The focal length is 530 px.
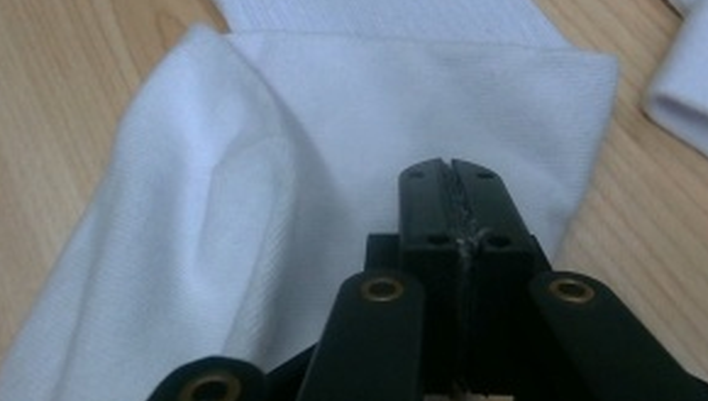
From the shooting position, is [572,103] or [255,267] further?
[572,103]

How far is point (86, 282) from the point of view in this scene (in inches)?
4.44

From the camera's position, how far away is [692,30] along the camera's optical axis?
0.12 m

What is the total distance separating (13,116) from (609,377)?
0.449ft

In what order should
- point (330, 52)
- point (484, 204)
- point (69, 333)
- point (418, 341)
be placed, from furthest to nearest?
1. point (330, 52)
2. point (69, 333)
3. point (484, 204)
4. point (418, 341)

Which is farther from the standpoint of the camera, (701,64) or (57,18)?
(57,18)

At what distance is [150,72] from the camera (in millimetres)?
130

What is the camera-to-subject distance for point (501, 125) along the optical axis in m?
0.11

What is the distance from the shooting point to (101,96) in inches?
5.17

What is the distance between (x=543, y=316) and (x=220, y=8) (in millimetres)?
112

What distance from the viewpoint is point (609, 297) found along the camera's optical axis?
2.69 inches

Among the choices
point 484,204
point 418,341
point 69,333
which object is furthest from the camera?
point 69,333

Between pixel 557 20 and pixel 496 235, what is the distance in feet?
0.28

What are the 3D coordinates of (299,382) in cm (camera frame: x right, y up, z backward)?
(-0.7, -2.3, -6.8)

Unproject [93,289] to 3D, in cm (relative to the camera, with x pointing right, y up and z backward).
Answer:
(-5.2, -1.8, -11.0)

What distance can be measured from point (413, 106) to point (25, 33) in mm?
103

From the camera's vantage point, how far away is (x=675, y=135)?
0.12m

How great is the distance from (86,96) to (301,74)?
0.171 feet

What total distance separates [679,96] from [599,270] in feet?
0.14

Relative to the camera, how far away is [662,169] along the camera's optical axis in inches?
4.70

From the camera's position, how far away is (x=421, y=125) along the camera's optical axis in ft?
0.35

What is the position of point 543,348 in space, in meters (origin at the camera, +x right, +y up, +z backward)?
(0.024, -0.019, -0.066)

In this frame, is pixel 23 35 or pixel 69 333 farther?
pixel 23 35
